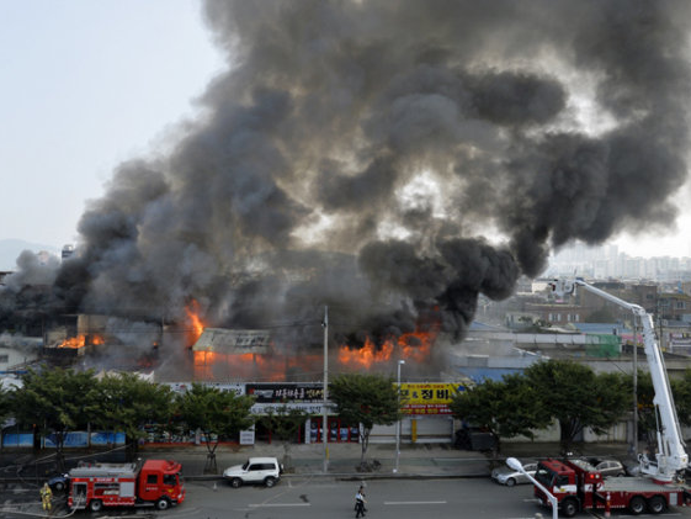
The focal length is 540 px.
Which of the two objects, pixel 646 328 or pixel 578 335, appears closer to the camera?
pixel 646 328

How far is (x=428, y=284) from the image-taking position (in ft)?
138

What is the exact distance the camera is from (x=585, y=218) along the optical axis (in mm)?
40410

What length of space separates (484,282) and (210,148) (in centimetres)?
2463

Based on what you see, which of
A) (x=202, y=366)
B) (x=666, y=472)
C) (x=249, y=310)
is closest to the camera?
(x=666, y=472)

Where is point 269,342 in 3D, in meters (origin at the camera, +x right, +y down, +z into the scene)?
(-5.44, 5.88, 38.72)

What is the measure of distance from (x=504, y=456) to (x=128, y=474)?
669 inches

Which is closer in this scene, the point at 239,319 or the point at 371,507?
the point at 371,507

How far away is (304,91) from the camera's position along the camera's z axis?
5073 cm

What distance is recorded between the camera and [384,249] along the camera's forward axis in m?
44.2

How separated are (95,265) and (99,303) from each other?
3386 mm

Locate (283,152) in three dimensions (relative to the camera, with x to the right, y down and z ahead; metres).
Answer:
(-5.48, -9.55, 48.31)

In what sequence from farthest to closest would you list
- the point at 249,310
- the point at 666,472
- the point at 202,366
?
the point at 249,310 → the point at 202,366 → the point at 666,472

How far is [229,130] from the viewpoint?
44536 millimetres

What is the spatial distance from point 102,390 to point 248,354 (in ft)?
49.9

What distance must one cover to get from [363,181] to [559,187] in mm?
15582

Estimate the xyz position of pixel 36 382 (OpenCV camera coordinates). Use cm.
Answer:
(-1287, 512, 2270)

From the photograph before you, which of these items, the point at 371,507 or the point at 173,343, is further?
the point at 173,343

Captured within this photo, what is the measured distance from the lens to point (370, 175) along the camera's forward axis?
152ft

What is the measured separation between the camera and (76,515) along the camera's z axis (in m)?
18.5

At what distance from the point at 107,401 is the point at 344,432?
39.9ft

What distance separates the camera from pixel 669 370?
3202 centimetres

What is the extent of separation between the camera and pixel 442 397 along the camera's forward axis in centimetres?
2910
